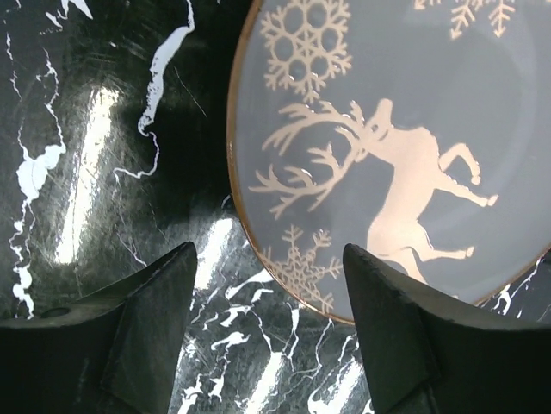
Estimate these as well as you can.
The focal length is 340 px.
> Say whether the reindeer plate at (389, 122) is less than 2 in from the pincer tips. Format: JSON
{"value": false}
